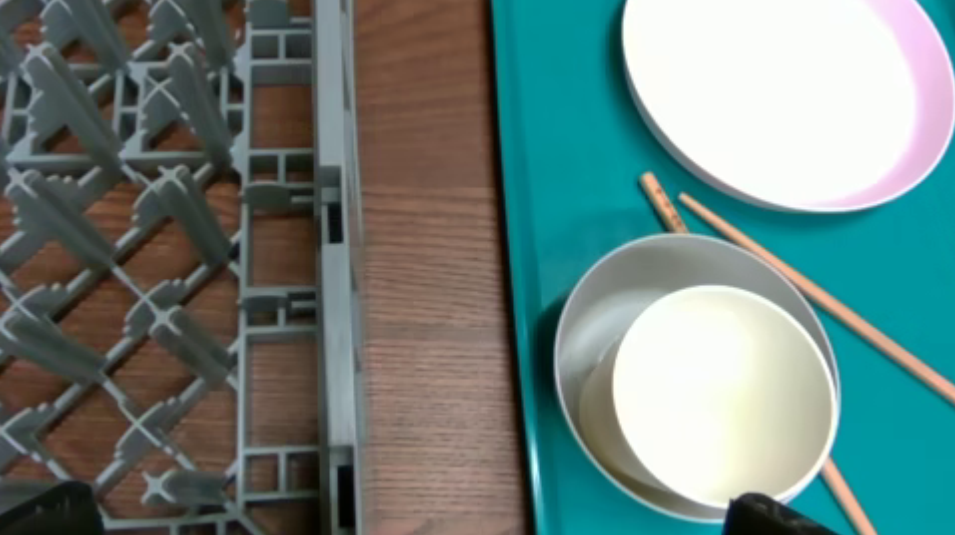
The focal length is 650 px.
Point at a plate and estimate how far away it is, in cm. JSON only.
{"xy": [784, 56], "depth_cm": 37.3}
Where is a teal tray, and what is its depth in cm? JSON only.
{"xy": [534, 166], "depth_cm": 34.3}
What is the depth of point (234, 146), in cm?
31.5
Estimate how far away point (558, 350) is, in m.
0.283
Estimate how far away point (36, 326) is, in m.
0.223
